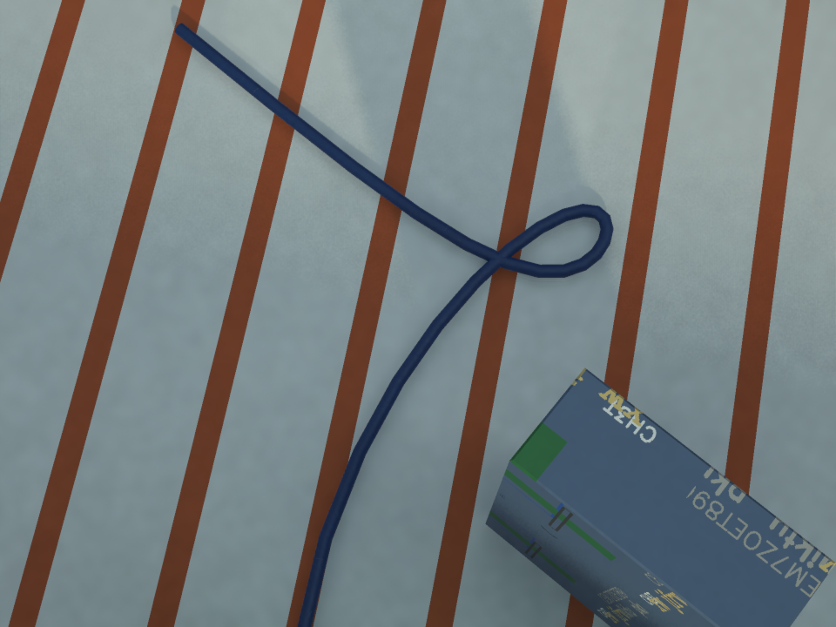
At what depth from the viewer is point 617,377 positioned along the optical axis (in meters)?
0.57

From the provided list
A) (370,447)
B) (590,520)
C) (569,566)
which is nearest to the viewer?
(590,520)

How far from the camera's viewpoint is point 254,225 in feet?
1.96

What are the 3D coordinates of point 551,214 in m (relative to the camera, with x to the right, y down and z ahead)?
(0.064, -0.047, 0.591)

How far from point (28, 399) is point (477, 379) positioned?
8.17 inches

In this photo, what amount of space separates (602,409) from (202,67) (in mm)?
322

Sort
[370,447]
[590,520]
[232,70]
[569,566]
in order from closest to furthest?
[590,520], [569,566], [370,447], [232,70]

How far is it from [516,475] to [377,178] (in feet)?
0.77

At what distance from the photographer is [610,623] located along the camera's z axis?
1.759ft

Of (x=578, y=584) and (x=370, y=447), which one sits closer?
(x=578, y=584)

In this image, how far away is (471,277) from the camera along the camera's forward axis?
583 mm

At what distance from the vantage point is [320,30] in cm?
62.4

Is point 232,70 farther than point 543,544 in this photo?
Yes

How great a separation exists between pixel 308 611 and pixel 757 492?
20.7 centimetres

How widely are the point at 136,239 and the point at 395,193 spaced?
12.6 centimetres

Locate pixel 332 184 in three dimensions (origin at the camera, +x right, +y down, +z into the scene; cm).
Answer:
(-4.1, -6.3, 60.2)

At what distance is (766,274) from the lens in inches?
23.11

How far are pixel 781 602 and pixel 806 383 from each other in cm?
21.9

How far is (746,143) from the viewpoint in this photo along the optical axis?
0.60m

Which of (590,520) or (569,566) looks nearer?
(590,520)

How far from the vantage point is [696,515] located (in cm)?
38.0

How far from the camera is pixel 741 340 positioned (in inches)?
22.77

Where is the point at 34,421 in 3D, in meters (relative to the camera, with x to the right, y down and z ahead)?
(-0.176, 0.049, 0.571)
